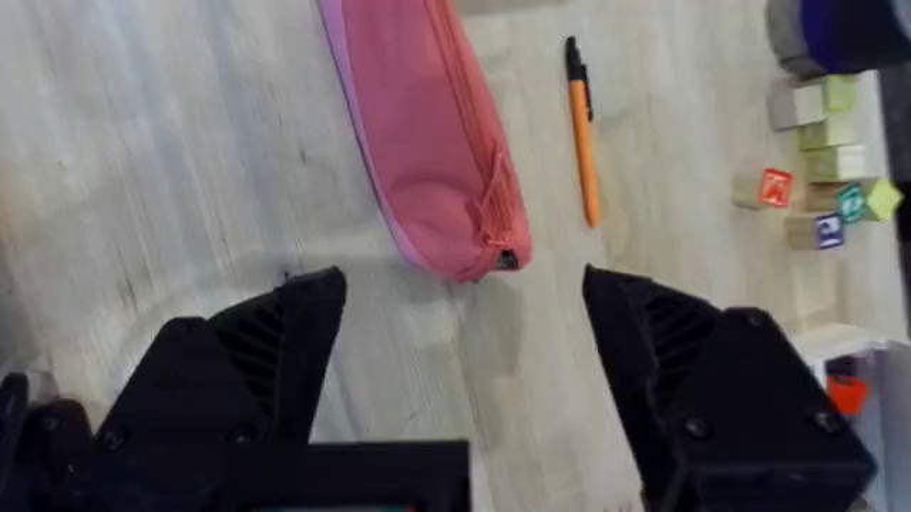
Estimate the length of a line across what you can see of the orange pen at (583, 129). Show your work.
Actual size ≈ 14.4 cm
Opposite edges: (572, 37), (596, 225)
Apparent size = sqrt((596 - 572)^2 + (225 - 37)^2) = 190 px
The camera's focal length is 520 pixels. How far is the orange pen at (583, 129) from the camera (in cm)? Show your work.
Depth = focal length * actual size / apparent size = 520 * 14.4 / 190 = 39.4 cm
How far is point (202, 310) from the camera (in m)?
0.344
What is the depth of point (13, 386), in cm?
29.3
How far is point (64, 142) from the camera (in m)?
0.317
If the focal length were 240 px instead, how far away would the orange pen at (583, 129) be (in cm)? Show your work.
Depth = focal length * actual size / apparent size = 240 * 14.4 / 190 = 18.2 cm
